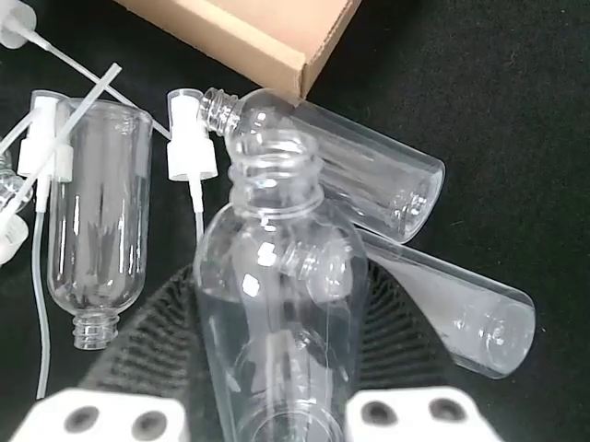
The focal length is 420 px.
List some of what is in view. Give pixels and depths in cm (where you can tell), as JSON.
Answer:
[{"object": "clear bottle", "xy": [272, 231]}, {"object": "loose sprayer", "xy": [192, 147], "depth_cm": 19.7}, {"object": "cardboard box", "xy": [248, 28], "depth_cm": 16.1}, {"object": "black desk", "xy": [498, 82], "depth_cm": 20.6}]

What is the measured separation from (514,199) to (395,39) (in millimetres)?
98

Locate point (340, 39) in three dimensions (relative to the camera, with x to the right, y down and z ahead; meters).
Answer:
(0.025, -0.088, 0.209)

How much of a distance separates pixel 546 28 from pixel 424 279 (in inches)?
5.55

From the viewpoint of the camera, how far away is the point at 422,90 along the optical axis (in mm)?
207

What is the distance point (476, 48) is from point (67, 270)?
21.7 cm

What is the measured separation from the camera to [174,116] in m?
0.198

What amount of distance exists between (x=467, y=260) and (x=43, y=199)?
8.09 inches

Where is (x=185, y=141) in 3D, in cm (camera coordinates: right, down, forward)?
(-4.9, -3.5, 19.6)

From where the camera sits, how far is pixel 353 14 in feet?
0.677

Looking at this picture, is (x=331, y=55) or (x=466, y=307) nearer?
(x=466, y=307)

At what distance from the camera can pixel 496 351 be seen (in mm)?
171

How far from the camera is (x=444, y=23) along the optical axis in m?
0.207

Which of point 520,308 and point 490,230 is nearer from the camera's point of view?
point 520,308

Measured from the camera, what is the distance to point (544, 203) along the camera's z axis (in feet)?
0.669

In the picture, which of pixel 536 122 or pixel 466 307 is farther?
pixel 536 122

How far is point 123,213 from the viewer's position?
0.616 ft

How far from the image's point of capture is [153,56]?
21.0cm
